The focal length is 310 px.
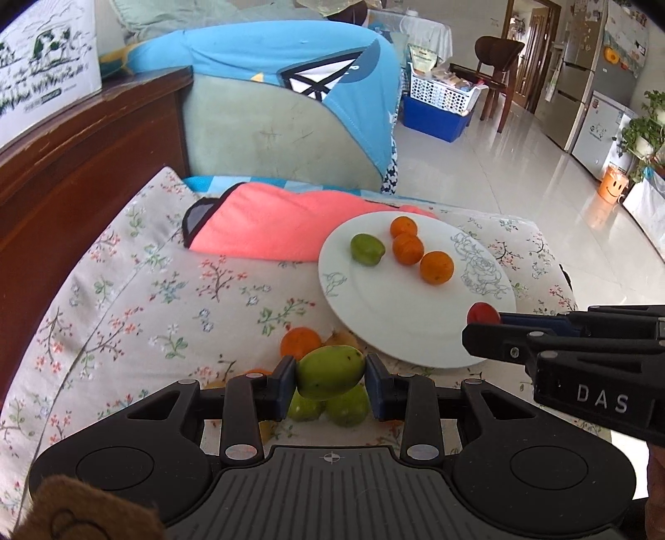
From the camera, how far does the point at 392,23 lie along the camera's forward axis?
1612 mm

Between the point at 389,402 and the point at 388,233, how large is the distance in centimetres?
26.3

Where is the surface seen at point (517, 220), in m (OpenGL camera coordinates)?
(0.291, 0.105, -0.421)

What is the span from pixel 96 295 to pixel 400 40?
1959 mm

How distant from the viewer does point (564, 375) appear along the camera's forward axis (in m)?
0.084

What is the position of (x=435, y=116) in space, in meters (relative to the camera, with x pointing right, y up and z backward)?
(0.582, 0.974, -1.509)

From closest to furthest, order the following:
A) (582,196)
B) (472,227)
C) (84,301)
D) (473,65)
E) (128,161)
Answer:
(84,301) → (128,161) → (472,227) → (582,196) → (473,65)

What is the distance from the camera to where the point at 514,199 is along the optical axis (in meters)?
1.205

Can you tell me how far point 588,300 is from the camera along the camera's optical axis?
82.0 cm

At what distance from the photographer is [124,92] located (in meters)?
0.231

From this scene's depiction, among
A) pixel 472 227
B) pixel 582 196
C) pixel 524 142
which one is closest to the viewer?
pixel 472 227

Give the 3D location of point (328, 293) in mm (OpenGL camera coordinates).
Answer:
(-4, -5, -266)

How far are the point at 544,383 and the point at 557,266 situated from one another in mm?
375

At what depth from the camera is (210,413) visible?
9.2 centimetres

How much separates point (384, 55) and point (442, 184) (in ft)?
3.168

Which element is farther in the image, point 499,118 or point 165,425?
point 499,118

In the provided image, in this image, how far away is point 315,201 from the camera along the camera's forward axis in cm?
35.2

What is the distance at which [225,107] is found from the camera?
0.379 meters

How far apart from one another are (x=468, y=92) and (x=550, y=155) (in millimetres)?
1235

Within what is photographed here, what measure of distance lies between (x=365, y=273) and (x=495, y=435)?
24.4 cm

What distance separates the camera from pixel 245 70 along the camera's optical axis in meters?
0.334

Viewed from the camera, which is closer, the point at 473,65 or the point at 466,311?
the point at 466,311

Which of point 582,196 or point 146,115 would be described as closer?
point 146,115
